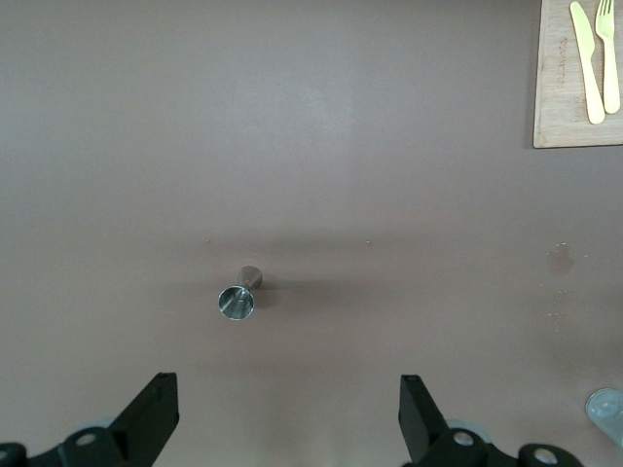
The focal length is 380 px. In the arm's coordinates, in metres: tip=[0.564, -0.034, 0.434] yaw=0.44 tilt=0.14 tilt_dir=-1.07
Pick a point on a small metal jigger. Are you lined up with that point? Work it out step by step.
Small metal jigger: at (235, 299)
Spot straight below the gripper: (305, 213)
Gap right in the picture ≈ -0.096 m
Gap up in the picture ≈ -0.098 m
Picture right, in the arm's axes = (cos(yaw), sin(yaw)) = (cos(0.44), sin(0.44)) = (0.905, 0.426)
Picture up, in the arm's axes = (-sin(yaw), cos(yaw)) = (-0.426, 0.905)
Move = gap right × picture right + gap up × picture up = -0.096 × (0.905, 0.426) + (-0.098) × (-0.426, 0.905) = (-0.045, -0.130) m
Goal = tip + move = (0.564, -0.034) + (-0.045, -0.130) = (0.519, -0.164) m
Length of the move = √((-0.045)² + (-0.130)²) = 0.138 m
Lined up (within 0.02 m)? 0.138 ≥ 0.02, so no
